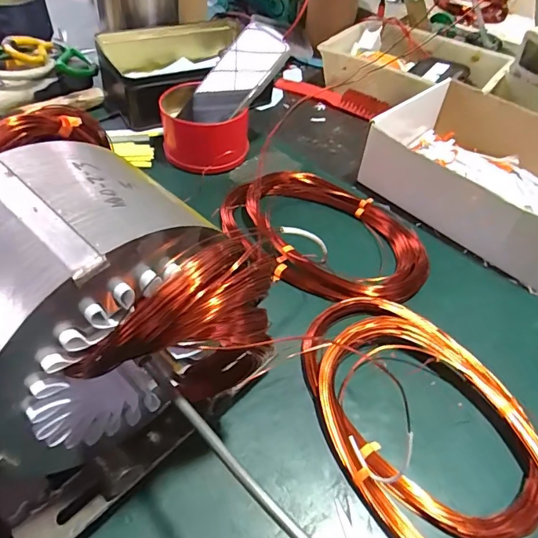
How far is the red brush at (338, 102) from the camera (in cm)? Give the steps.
Edge pixels: (278, 78), (379, 114)
Actual size across the view ~ 16.1 cm
Size in pixels = sqrt((379 - 278)**2 + (114 - 78)**2) = 107 px
Focal length ~ 450 px
Depth = focal length * actual size / size in pixels = 450 * 16.1 / 107 = 67.7 cm
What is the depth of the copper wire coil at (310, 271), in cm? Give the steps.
Edge pixels: (226, 198), (425, 282)
Actual size across the view ~ 22.4 cm
Size in pixels = sqrt((425 - 226)**2 + (282 - 198)**2) = 216 px
Depth = focal length * actual size / size in pixels = 450 * 22.4 / 216 = 46.7 cm
